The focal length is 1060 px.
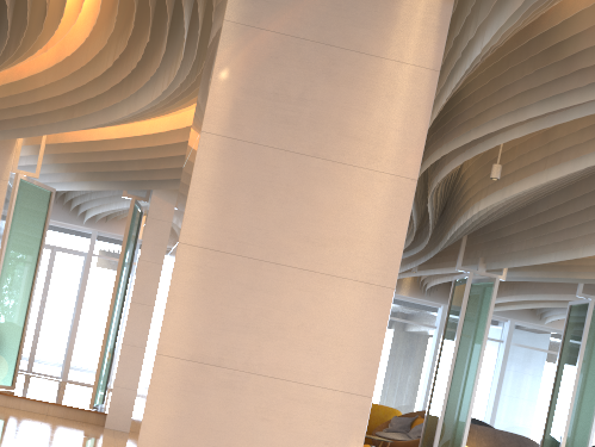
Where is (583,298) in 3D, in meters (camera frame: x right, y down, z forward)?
(4.79, 1.29, 18.20)

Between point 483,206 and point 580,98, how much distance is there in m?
4.40

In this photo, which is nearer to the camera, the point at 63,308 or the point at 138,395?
the point at 138,395

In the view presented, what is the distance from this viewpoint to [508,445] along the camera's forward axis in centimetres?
1882

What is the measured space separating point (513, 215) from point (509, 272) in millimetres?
2407

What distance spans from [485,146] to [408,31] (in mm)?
3364

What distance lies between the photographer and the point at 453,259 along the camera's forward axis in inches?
698

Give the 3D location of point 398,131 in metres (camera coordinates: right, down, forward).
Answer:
(0.56, -0.50, 6.12)

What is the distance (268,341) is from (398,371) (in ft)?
59.7

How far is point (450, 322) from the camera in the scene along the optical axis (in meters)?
17.1

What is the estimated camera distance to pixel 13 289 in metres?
15.6

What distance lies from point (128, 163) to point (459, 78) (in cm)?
828

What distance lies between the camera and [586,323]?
660 inches

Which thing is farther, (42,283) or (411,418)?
(42,283)

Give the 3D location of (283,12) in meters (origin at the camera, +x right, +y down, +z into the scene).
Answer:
(-0.09, -1.15, 6.07)

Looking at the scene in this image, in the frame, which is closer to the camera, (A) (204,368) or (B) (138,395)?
(A) (204,368)

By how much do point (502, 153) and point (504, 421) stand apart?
1431 cm

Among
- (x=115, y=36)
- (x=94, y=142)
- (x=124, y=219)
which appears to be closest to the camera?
(x=115, y=36)

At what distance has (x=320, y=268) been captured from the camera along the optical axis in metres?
5.95

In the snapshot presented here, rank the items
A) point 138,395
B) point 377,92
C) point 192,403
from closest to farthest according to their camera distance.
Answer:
point 192,403, point 377,92, point 138,395

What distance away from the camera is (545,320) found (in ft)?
77.6

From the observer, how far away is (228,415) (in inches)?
227

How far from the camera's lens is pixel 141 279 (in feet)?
50.1
